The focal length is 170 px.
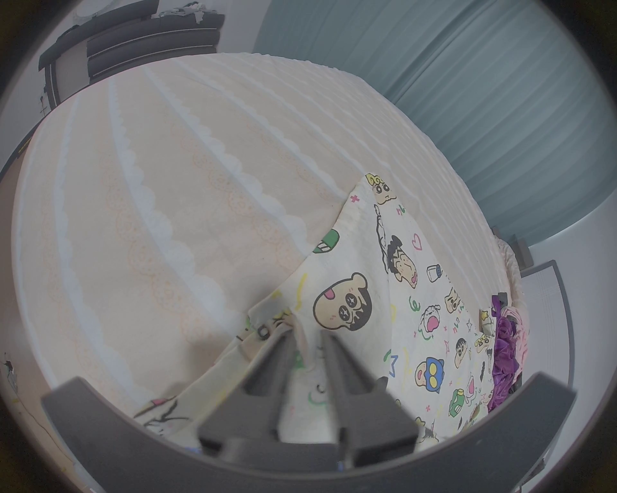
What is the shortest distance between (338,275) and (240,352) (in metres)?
0.083

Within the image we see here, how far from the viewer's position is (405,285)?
0.540 ft

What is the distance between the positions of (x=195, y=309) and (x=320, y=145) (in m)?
0.222

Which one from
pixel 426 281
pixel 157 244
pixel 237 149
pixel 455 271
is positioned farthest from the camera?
pixel 455 271

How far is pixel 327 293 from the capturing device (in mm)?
113

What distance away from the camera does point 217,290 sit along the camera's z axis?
0.093 meters

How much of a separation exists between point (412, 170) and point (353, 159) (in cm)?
20.4

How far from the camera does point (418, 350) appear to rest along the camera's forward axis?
0.457 feet

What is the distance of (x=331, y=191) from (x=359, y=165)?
0.300ft

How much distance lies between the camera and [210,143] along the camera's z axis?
13.1 cm

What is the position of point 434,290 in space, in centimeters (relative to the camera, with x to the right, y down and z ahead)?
(17.4, 6.1, 19.0)

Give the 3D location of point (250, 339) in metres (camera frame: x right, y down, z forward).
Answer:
(-0.033, 0.054, 0.086)

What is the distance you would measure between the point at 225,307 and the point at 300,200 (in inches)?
4.14

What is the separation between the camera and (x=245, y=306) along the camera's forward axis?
9.6 cm

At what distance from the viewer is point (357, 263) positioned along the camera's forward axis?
134 millimetres

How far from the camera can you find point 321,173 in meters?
0.175

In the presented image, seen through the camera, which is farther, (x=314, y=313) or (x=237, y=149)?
(x=237, y=149)

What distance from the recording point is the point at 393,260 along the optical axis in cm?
17.1

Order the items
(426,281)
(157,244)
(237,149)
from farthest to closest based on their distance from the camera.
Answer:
(426,281)
(237,149)
(157,244)

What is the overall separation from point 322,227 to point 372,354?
109 mm

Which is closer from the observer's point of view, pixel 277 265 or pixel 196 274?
pixel 196 274

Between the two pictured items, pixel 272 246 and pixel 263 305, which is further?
pixel 272 246

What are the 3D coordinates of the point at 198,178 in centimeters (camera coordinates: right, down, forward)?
(-8.7, -5.5, 11.3)
